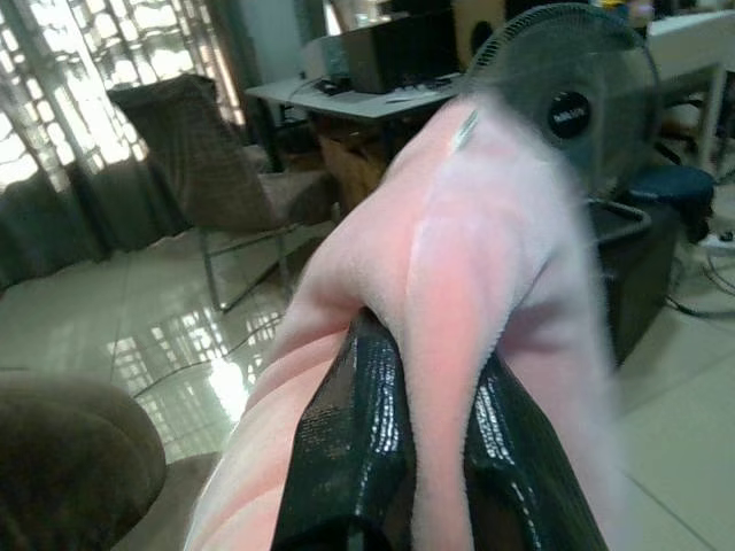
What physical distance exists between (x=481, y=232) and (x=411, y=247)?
1.3cm

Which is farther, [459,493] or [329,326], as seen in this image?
[329,326]

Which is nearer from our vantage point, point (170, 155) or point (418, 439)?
point (418, 439)

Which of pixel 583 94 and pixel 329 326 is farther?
pixel 583 94

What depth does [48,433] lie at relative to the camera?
1.747ft

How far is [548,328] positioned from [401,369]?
0.184 feet

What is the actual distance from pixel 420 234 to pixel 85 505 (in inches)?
25.89

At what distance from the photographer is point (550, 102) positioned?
3.070 ft

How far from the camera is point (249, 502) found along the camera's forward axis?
8.7 cm

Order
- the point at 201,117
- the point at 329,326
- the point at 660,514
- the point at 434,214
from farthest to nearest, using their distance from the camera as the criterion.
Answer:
1. the point at 201,117
2. the point at 660,514
3. the point at 329,326
4. the point at 434,214

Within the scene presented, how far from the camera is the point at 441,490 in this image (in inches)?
2.36

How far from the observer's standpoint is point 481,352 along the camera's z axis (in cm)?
6.5

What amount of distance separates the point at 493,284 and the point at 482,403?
1.9cm

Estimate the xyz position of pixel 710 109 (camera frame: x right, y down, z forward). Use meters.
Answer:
(1.011, -0.500, 1.387)

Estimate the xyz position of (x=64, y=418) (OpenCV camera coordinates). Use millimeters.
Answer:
(-361, 167, 549)

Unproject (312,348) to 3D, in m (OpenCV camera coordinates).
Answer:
(-0.015, 0.019, 0.122)

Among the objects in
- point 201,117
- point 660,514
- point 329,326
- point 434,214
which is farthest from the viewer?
point 201,117

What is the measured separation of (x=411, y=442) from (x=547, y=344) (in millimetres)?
62

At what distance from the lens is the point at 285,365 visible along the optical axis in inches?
5.00

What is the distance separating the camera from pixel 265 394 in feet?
0.41

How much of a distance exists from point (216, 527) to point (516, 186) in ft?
0.32

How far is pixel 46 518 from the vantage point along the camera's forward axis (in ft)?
1.74

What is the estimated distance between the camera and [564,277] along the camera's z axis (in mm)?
104
